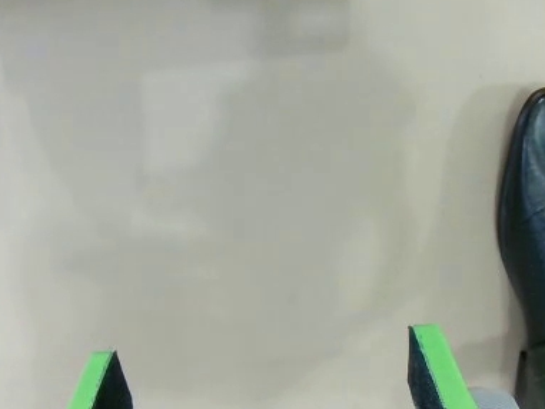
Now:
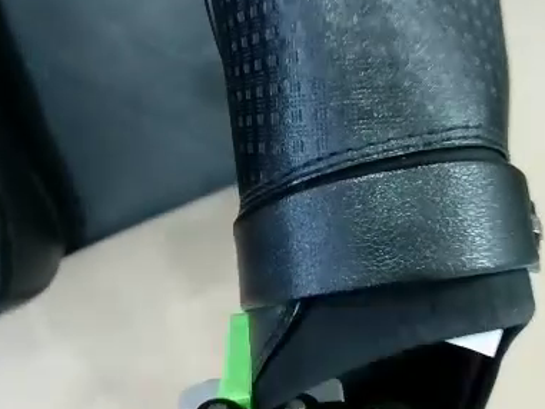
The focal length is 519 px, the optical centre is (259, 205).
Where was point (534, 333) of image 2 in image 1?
hidden
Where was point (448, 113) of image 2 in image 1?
moved
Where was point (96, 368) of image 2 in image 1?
[44, 126]
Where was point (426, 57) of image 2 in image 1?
moved
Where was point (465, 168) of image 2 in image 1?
moved
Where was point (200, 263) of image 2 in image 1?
[199, 30]
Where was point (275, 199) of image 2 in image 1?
on the gripper
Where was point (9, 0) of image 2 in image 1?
out of view
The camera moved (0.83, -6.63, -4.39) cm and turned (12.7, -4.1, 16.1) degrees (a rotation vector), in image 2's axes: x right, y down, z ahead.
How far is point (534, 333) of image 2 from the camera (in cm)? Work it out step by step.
Match in image 1: hidden, so can't triangulate
Estimated depth ~ 35.1 cm
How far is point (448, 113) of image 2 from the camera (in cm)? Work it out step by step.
Match in image 1: it moved, so can't triangulate
Estimated depth ~ 9.9 cm
